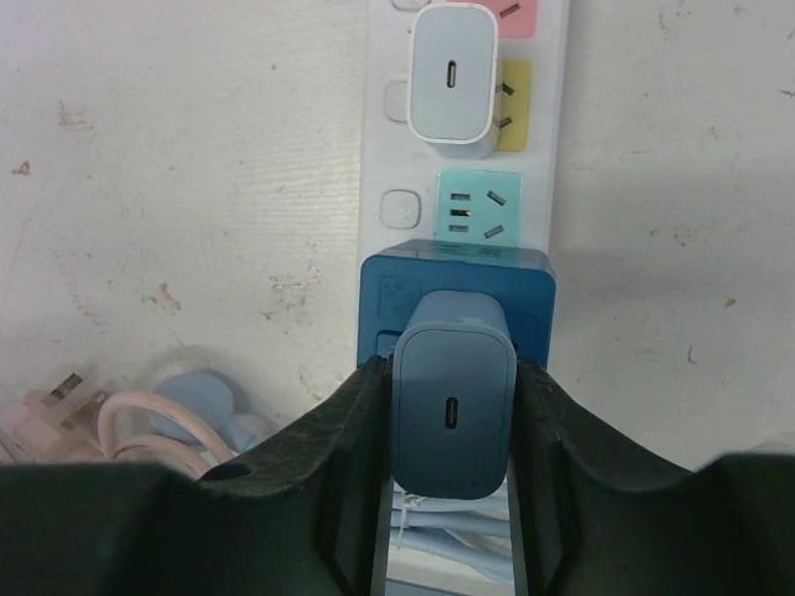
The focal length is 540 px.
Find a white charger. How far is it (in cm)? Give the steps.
Position in the image: (454, 65)
Edge pixels: (408, 78), (499, 82)
Span in pixels = sqrt((499 - 408)**2 + (82 - 78)**2) = 91 px
Actual span ~ 2.8 cm
Depth = focal length * actual span / span in pixels = 540 * 2.8 / 91 = 16.6 cm
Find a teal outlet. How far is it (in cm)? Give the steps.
Position in the image: (480, 195)
Edge pixels: (437, 205), (521, 210)
Span in pixels = sqrt((521 - 437)**2 + (210 - 205)**2) = 84 px
Actual span ~ 3.3 cm
Depth = focal length * actual span / span in pixels = 540 * 3.3 / 84 = 21.2 cm
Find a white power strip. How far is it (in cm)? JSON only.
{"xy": [403, 164], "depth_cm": 21.8}
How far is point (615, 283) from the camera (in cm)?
24.2
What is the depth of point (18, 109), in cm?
26.3
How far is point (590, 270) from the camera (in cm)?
24.2
